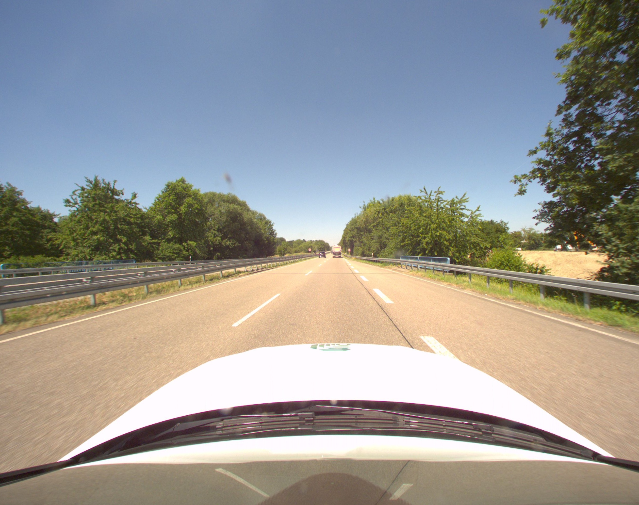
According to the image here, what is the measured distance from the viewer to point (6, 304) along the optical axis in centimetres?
545

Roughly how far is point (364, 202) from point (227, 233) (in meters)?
30.0

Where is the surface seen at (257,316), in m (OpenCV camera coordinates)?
(-1.50, 1.54, 6.05)

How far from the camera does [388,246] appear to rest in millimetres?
31993

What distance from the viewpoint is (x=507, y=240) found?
82.4ft

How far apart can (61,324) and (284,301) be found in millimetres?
5100

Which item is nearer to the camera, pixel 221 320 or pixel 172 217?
pixel 221 320

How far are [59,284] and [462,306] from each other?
11348 mm

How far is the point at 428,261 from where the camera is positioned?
18.8 metres

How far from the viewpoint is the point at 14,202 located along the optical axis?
122 ft

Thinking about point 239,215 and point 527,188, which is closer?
point 527,188

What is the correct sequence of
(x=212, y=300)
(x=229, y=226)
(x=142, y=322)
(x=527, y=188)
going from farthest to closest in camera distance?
(x=229, y=226) → (x=527, y=188) → (x=212, y=300) → (x=142, y=322)

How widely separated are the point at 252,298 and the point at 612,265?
1005 cm

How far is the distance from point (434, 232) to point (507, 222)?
1406 centimetres

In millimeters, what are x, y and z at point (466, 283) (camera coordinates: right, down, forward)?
(6558, 1381, 10739)

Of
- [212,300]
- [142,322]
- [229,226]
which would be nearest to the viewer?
[142,322]

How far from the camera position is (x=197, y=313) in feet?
21.2

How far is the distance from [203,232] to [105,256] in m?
16.6

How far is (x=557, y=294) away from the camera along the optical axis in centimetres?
968

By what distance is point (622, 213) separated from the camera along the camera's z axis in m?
6.98

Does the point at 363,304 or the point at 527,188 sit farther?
the point at 527,188

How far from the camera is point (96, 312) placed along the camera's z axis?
6.74m

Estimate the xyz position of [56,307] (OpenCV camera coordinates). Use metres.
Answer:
(-7.33, 1.51, 7.16)
